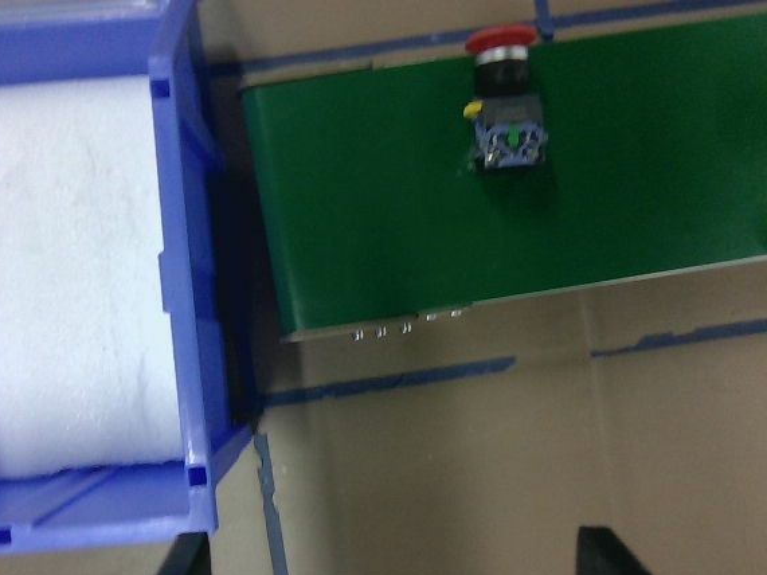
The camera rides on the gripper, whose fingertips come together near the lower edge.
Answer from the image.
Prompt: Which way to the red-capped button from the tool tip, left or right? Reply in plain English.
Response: The red-capped button? right.

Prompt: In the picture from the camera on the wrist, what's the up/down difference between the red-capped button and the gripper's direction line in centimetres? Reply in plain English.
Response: I'd say 20.5 centimeters up.

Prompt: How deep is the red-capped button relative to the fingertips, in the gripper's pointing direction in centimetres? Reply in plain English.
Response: That'd be 23.4 centimeters.

